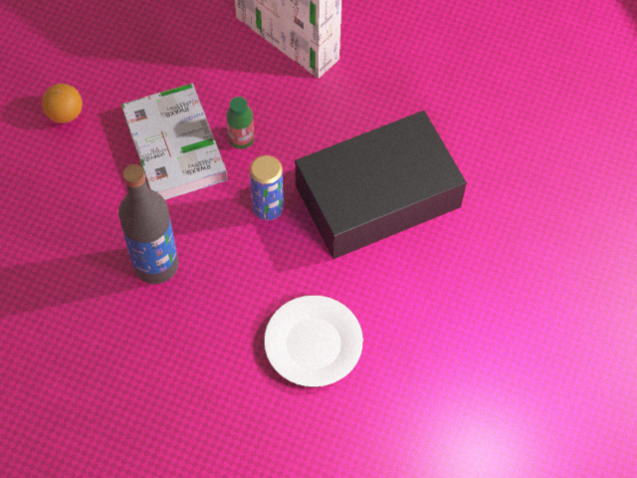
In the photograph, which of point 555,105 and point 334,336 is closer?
point 334,336

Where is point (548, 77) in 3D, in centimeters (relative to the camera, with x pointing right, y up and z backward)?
(41.9, 29.4, -228.0)

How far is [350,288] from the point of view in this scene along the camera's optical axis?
2.084 meters

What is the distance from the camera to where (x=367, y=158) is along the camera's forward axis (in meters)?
2.096

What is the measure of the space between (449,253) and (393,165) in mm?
176

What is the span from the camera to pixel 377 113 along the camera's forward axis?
2242 millimetres

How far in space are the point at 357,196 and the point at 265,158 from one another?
164 mm

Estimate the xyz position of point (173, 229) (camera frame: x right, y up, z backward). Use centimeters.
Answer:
(-24.6, 1.6, -213.1)

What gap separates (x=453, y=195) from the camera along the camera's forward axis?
6.886 feet

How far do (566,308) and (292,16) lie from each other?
68.5 centimetres

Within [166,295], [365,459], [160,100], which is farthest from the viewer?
[160,100]

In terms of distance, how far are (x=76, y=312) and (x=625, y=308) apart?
2.968 ft

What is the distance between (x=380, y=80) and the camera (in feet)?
7.461

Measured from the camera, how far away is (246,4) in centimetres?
226.8

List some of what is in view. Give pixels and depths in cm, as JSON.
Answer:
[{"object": "book", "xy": [174, 141], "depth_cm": 217.3}, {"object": "plate", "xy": [314, 341], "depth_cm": 203.5}]

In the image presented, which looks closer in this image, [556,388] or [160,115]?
[556,388]

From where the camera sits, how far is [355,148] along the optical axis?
210.5 cm

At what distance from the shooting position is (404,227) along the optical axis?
2.122 meters
